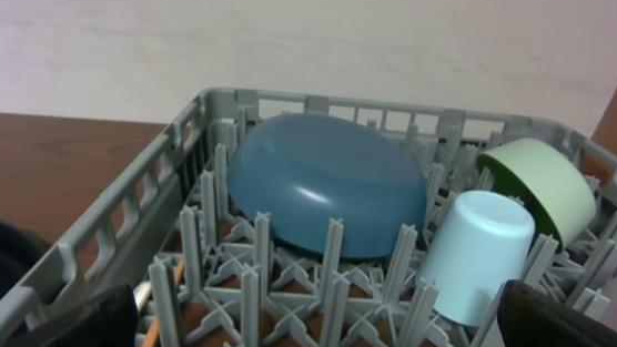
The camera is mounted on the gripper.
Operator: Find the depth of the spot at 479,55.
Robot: About 54.7 cm from the camera.
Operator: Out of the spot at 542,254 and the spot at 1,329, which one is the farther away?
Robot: I think the spot at 542,254.
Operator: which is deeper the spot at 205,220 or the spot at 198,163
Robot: The spot at 198,163, I'd say.
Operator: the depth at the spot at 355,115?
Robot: Roughly 46.4 cm from the viewpoint.
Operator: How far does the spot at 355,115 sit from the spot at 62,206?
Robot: 35.3 cm or so.
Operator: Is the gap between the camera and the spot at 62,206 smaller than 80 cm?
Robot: Yes.
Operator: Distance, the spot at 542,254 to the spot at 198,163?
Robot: 36.0 cm
